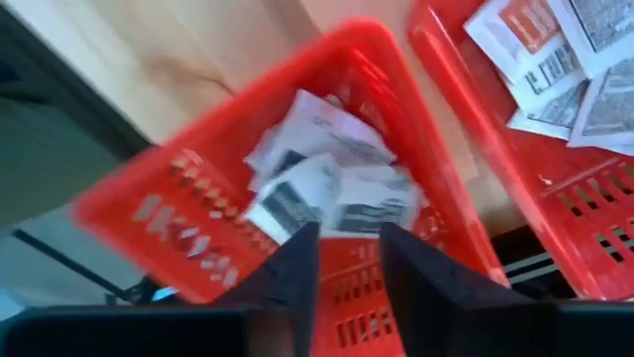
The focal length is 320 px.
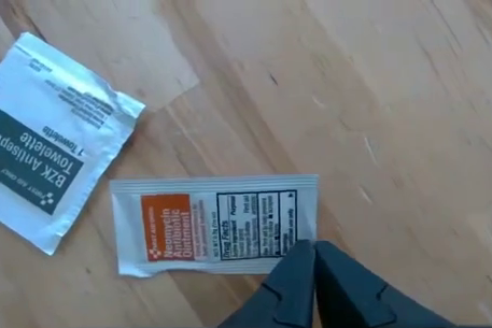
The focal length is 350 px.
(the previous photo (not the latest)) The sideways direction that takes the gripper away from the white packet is left.
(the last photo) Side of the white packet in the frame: left.
